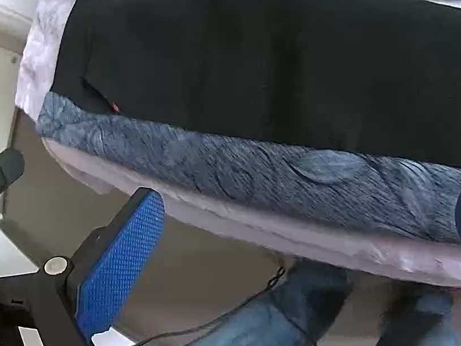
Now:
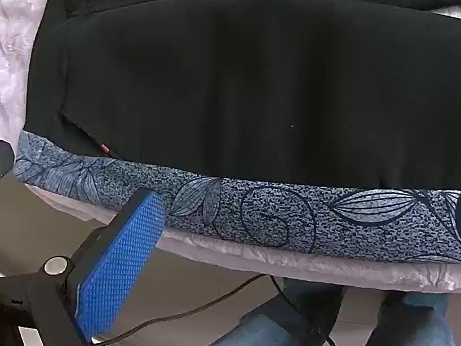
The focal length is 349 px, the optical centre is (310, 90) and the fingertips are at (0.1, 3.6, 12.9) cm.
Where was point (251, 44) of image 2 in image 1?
[239, 19]
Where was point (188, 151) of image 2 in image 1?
[180, 111]
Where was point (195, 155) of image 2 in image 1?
[185, 114]
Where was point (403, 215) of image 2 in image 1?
[355, 179]
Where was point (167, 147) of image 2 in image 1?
[165, 107]
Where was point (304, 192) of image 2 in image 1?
[269, 149]
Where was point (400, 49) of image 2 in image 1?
[368, 26]
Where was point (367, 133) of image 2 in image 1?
[330, 99]
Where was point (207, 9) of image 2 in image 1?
out of view
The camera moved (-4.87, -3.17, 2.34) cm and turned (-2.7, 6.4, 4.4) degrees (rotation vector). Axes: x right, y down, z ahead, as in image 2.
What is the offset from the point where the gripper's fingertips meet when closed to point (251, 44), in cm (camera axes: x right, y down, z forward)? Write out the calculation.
Same point in image 1: (239, 19)
Lens distortion: small
Corrected for the turn = (239, 19) rotated by (2.7, -6.4, -4.4) degrees = (190, 7)
Shift in x = 190 - 251 = -61 px
Pixels from centre = 190 - 310 = -120 px
Depth = (focal length · move right - pixels from centre · move ahead) / shift = (349 · (-4.87) - (-120) · 2.34) / (-61) = (-1699.63 - (-280.8)) / (-61) = -1418.83 / (-61) = 23.3 cm
Right of the camera = (x - centre x) · depth / focal length = (251 - 310) · 23.3 / 349 = -3.9 cm
Down from the camera = (y - centre y) · depth / focal length = (44 - 90) · 23.3 / 349 = -3.1 cm
From the fingertips = (right, down, depth) - fingertips = (-3.9, -3.1, 23.3) - (0.1, 3.6, 12.9) = (-4.0, -6.7, 10.4) cm
Would closing now pinch that exact spot? no
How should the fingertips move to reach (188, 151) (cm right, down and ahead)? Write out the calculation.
Same point in image 1: (180, 111)
Lens distortion: small
Corrected for the turn = (180, 111) rotated by (2.7, -6.4, -4.4) degrees = (135, 107)
Shift in x = 135 - 188 = -53 px
Pixels from centre = 135 - 310 = -175 px
Depth = (focal length · move right - pixels from centre · move ahead) / shift = (349 · (-4.87) - (-175) · 2.34) / (-53) = (-1699.63 - (-409.5)) / (-53) = -1290.13 / (-53) = 24.3 cm
Right of the camera ≈ -9.0 cm
Down from the camera ≈ 4.5 cm
From the fingertips = (right, down, depth) - fingertips = (-9.0, 4.5, 24.3) - (0.1, 3.6, 12.9) = (-9.1, 0.9, 11.4) cm
Would closing now pinch that exact spot? no
